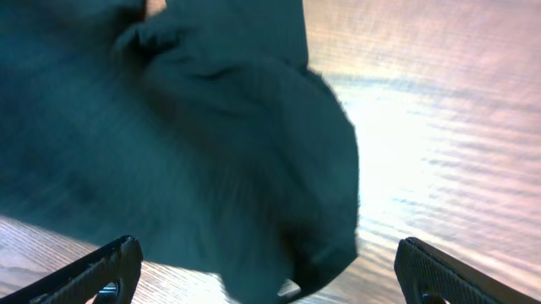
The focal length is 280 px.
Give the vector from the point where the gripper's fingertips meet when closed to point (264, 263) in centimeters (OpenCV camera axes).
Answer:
(-0.3, 5.8, 13.1)

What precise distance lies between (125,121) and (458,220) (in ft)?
0.966

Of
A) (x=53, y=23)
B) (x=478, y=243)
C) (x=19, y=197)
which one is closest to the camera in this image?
(x=478, y=243)

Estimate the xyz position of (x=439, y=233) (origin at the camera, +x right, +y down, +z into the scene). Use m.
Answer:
(0.133, 0.064, 0.210)

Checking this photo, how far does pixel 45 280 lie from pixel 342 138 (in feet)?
0.702

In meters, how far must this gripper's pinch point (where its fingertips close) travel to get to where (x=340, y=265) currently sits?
0.150

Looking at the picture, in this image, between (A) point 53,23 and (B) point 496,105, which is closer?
(B) point 496,105

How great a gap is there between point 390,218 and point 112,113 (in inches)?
10.31

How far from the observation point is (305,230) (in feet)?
0.754

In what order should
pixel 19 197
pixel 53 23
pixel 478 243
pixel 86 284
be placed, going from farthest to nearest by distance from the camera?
pixel 53 23 → pixel 19 197 → pixel 478 243 → pixel 86 284

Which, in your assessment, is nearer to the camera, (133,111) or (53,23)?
(133,111)

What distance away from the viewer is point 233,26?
0.910 feet

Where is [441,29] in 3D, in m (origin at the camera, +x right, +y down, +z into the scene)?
(0.153, -0.107, 0.239)

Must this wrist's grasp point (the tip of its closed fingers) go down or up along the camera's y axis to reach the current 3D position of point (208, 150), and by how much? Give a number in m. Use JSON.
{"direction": "up", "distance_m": 0.035}

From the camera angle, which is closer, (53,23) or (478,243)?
(478,243)

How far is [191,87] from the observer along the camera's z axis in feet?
0.905

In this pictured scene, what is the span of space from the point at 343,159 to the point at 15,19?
1.144ft

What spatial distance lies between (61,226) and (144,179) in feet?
0.302

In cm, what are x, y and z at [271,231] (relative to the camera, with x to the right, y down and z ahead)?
(0.3, 6.9, 23.3)

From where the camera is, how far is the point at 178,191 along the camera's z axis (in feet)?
0.799

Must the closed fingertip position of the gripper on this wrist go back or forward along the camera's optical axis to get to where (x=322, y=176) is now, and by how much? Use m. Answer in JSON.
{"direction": "forward", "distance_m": 0.138}

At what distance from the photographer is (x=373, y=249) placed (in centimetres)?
21.8

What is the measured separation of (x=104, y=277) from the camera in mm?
75

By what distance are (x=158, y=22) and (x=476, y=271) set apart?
1.049 feet

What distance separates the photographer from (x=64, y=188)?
0.252 metres

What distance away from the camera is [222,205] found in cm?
23.9

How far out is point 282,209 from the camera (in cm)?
23.7
